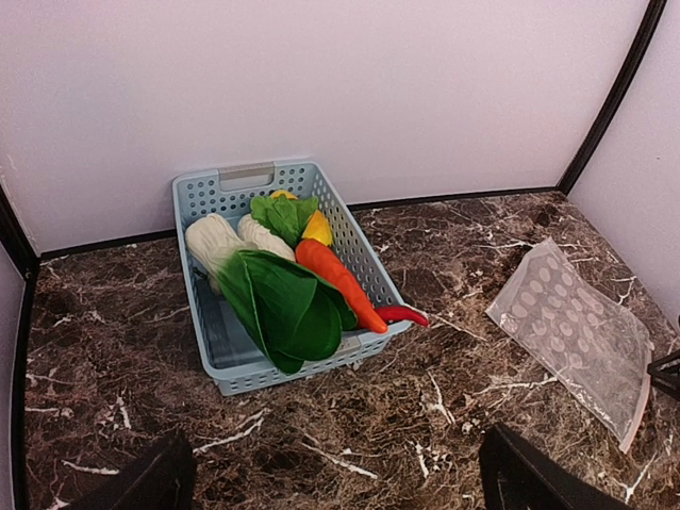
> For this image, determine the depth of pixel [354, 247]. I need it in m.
About 0.447m
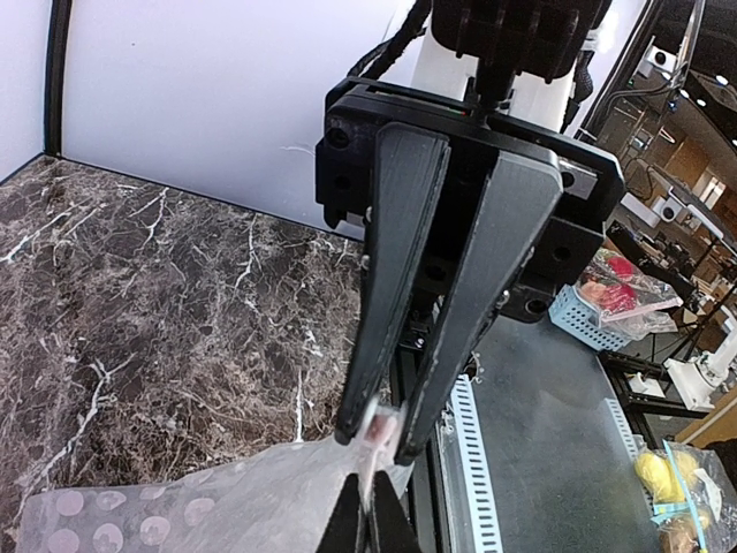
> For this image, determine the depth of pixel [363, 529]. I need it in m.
About 0.068m
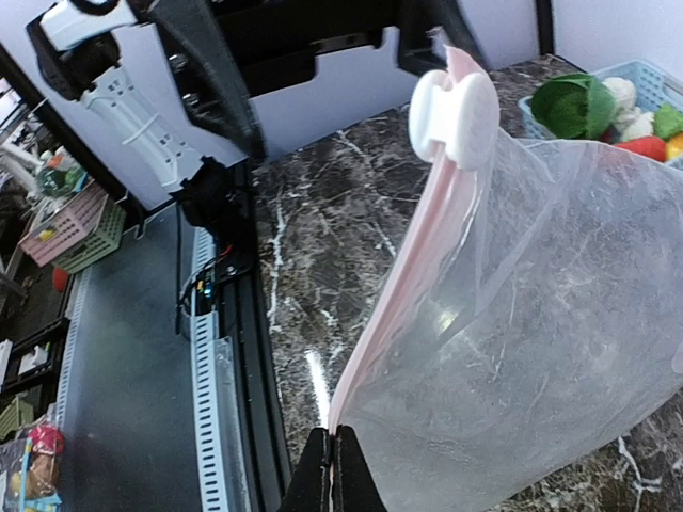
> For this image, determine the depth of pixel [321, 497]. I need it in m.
About 0.062m
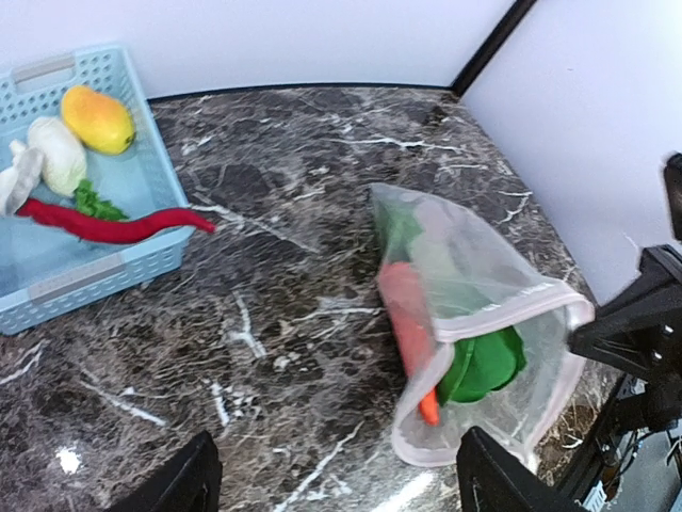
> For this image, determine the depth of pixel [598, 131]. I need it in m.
About 0.565m
